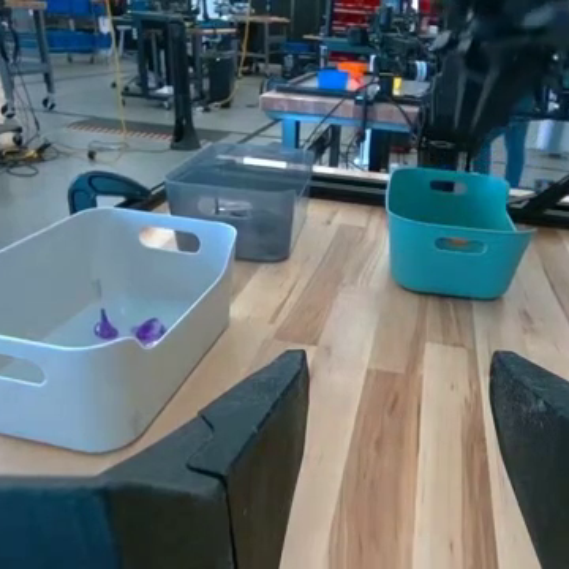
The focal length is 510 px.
- Camera frame vertical offset sign from the tool axis for the white bin seen at (7, 380): Down
- sideways move to the teal bin seen at (449, 237): 0.076 m to the right
- left or right from the fingertips to the white bin seen at (7, 380): Left
- the white bin seen at (7, 380) ahead of fingertips along the gripper's axis: 0.151 m
